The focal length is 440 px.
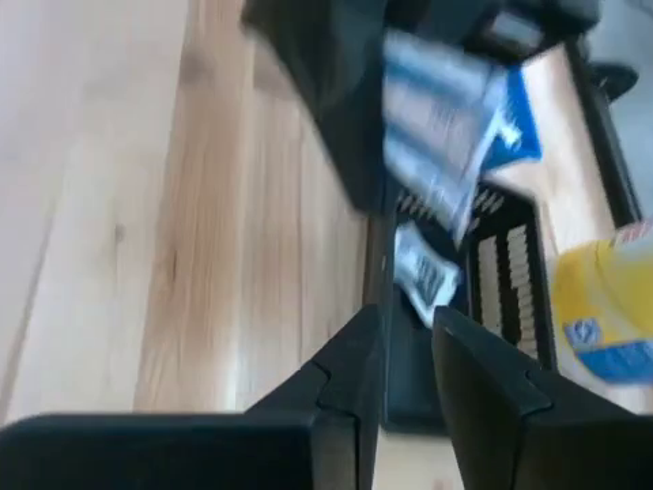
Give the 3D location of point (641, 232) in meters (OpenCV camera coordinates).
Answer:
(0.200, -0.008, 0.262)

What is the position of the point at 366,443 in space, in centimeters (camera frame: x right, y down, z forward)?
(0.6, 3.1, 7.0)

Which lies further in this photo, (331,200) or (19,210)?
(331,200)

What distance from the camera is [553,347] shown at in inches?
9.44

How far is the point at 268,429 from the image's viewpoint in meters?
0.035

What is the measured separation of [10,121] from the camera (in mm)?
221

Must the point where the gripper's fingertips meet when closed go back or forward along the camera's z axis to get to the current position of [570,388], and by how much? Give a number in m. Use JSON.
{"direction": "back", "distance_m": 0.046}

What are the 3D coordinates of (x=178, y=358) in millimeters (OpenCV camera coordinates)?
(-68, 53, 212)

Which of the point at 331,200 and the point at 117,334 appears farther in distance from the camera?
the point at 331,200

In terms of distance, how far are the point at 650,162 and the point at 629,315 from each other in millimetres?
2770

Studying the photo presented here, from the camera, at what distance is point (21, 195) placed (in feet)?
0.693

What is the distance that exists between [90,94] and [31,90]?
0.025m

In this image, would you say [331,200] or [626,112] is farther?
[626,112]

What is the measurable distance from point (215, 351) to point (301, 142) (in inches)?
5.54

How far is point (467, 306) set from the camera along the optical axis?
0.291m

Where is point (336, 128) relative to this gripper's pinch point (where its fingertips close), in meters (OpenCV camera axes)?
(-0.017, -0.055, 0.028)

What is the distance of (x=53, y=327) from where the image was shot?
197 millimetres

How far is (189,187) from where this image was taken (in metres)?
0.245

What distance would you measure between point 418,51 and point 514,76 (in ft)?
0.735

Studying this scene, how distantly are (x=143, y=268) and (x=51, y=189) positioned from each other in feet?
0.180

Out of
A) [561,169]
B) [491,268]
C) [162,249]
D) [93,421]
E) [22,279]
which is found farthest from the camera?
[561,169]

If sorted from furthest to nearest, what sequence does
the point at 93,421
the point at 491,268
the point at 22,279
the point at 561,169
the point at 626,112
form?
the point at 626,112 → the point at 561,169 → the point at 491,268 → the point at 22,279 → the point at 93,421

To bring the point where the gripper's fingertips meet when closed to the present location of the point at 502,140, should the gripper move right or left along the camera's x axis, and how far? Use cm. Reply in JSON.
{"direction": "right", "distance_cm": 9.8}

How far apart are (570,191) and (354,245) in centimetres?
25.1

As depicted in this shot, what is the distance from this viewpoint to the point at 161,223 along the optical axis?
0.232m

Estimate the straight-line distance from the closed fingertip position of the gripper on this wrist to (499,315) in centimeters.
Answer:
19.0

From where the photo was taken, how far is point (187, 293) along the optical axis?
0.735ft
